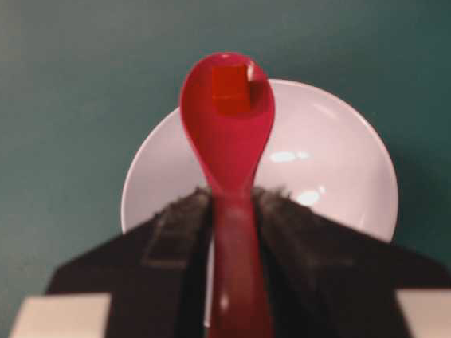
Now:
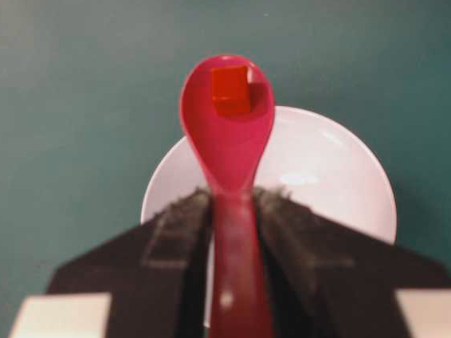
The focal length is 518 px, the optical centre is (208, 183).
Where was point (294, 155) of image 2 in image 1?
[286, 134]
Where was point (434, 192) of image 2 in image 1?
[441, 166]
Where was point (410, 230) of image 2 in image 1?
[416, 209]
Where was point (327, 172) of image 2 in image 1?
[322, 151]
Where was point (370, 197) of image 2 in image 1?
[369, 175]
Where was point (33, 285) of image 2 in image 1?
[16, 288]
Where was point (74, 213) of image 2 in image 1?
[56, 209]
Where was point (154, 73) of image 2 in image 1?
[136, 55]
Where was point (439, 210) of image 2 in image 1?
[447, 184]
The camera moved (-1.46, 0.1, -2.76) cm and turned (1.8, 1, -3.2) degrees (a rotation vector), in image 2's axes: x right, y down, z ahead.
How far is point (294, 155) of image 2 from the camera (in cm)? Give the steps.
In image 1: (286, 134)
Lens distortion: small
Corrected for the turn = (286, 134) rotated by (-1.8, -1, 3.2) degrees = (279, 155)
Parallax in x = 279 - 294 = -15 px
Pixels from centre = 279 - 208 = 71 px
Depth = (focal length * move right - pixels from centre * move ahead) / parallax = (518 * (-1.46) - 71 * (-2.76)) / (-15) = (-756.28 - (-195.96)) / (-15) = -560.32 / (-15) = 37.4 cm
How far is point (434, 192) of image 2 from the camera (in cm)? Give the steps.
In image 1: (441, 166)
Lens distortion: small
Corrected for the turn = (441, 166) rotated by (-1.8, -1, 3.2) degrees = (430, 195)
Parallax in x = 430 - 434 = -4 px, too small to triangulate
Depth ~ 37.1 cm
